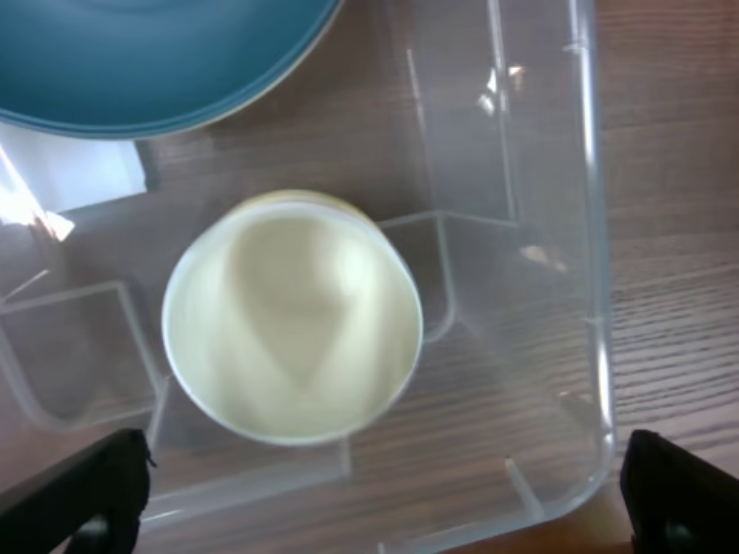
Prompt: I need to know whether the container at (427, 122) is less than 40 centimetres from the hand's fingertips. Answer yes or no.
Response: yes

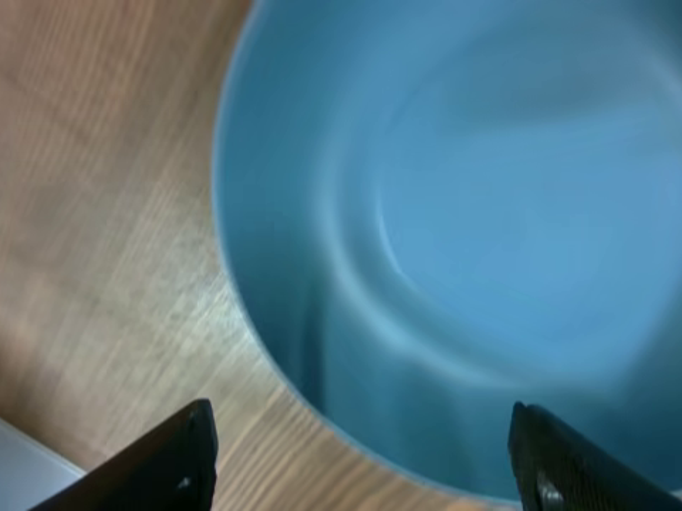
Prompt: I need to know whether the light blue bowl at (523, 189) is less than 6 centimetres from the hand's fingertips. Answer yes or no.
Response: no

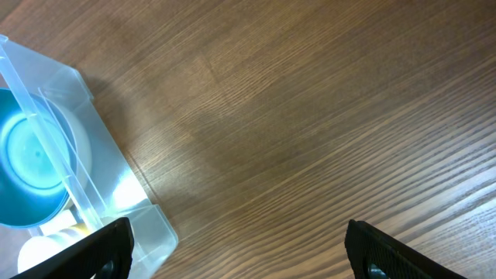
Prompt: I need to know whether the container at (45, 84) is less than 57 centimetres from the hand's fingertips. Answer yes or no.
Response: yes

